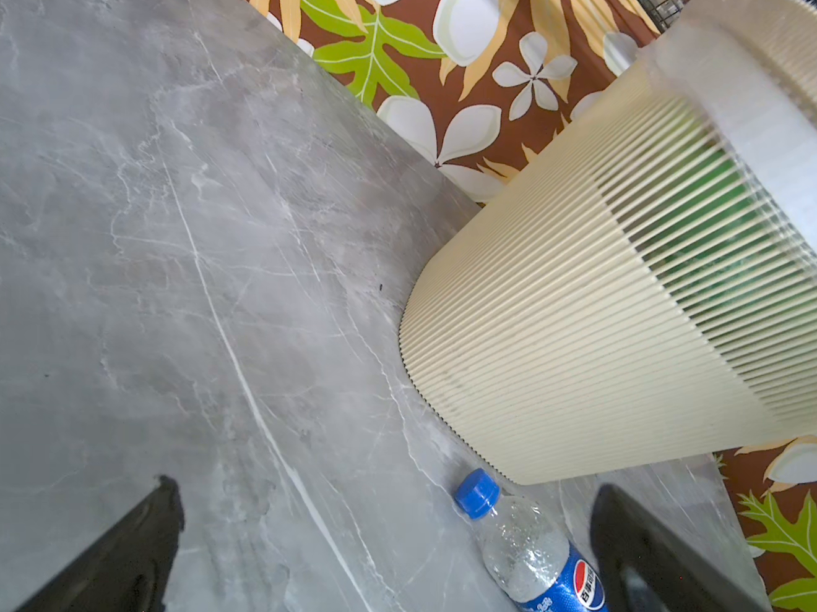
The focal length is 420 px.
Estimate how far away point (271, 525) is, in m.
0.233
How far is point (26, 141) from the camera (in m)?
0.253
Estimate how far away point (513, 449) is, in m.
0.341
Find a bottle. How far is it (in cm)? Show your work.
Pixel: (549, 580)
Opposite edges: (507, 593), (569, 540)
Size in pixels = √((569 - 507)² + (593 - 540)²) = 82 px
True size ≈ 5.5 cm
Depth = focal length · true size / size in pixels = 420 · 5.5 / 82 = 28.2 cm
